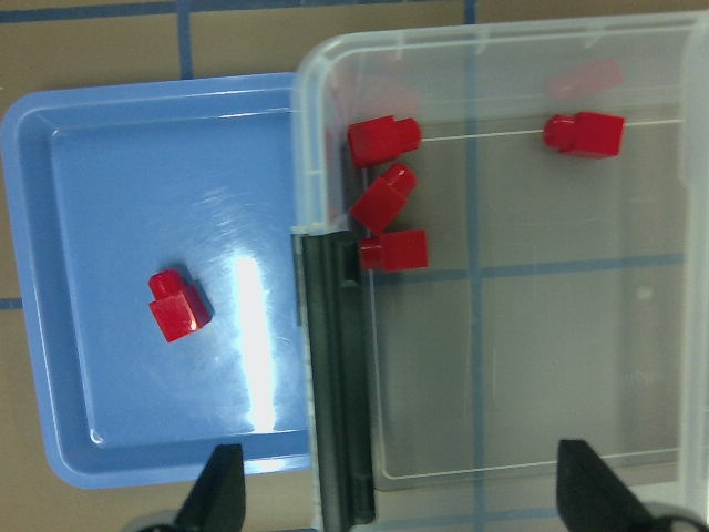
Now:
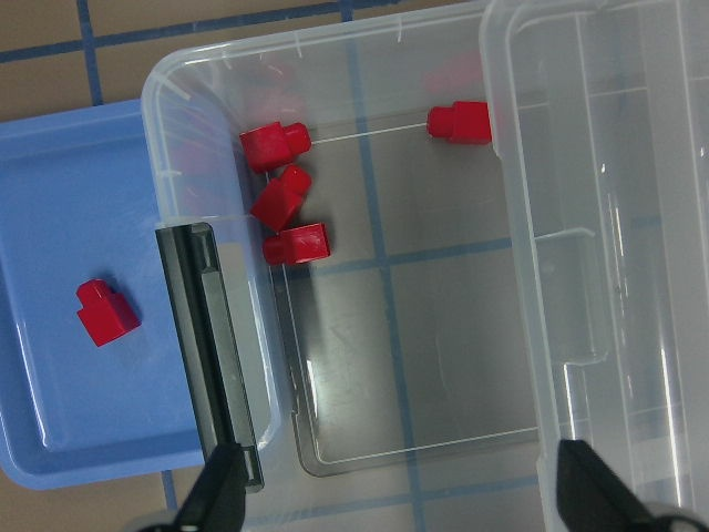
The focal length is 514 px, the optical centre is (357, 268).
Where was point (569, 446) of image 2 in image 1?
on the gripper
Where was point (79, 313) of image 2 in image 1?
[151, 305]
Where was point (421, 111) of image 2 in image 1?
[535, 117]
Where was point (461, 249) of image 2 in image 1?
[557, 268]
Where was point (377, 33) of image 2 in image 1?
[569, 39]
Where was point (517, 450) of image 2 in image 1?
hidden
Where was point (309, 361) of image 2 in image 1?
[387, 373]
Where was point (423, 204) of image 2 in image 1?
[524, 217]
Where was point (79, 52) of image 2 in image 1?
[171, 15]
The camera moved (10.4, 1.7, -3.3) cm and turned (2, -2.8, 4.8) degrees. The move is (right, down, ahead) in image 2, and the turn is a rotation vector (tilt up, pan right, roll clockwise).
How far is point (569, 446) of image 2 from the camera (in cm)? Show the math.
In image 1: it moves with the camera, so can't triangulate
Depth: about 13.7 cm
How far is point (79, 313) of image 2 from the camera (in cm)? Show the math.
In image 1: (151, 305)
Lens distortion: small
With the camera's turn undone = (151, 305) rotated by (-2, 2.8, -4.8) degrees = (183, 338)
Parallax in x = 183 - 79 = 104 px
Pixels from centre = 183 - 357 = -174 px
Depth = (focal length * move right - pixels from centre * move ahead) / parallax = (514 * 10.4 - (-174) * (-3.3)) / 104 = (5345.6 - 574.2) / 104 = 4771.4 / 104 = 45.9 cm
